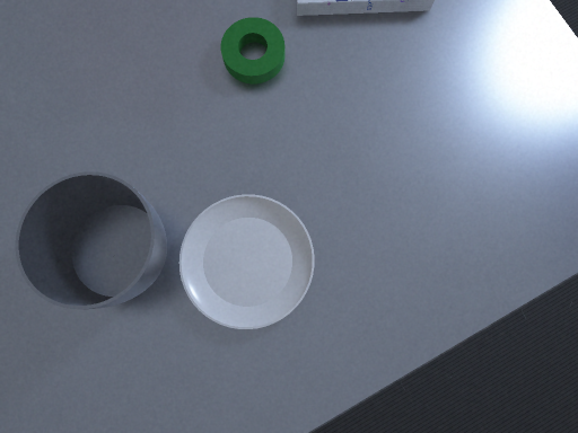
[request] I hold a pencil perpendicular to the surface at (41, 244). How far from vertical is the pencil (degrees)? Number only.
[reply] 85
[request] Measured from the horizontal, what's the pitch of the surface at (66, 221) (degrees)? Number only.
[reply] 80
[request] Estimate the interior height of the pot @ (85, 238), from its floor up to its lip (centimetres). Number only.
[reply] 8
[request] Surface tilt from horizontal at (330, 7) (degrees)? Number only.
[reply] 88
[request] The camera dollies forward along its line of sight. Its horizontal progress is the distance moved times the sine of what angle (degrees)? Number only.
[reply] 11
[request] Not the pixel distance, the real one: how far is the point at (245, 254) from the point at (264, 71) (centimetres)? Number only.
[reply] 20
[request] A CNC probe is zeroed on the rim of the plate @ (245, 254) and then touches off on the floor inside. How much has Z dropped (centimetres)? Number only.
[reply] 1
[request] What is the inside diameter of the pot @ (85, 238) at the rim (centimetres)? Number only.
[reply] 11
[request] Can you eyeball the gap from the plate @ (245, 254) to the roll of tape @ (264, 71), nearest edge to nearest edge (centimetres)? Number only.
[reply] 13
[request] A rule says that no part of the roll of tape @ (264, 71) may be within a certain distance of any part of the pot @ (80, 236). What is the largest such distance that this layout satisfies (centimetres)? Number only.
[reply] 17
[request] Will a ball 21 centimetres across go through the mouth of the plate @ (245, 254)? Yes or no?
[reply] no
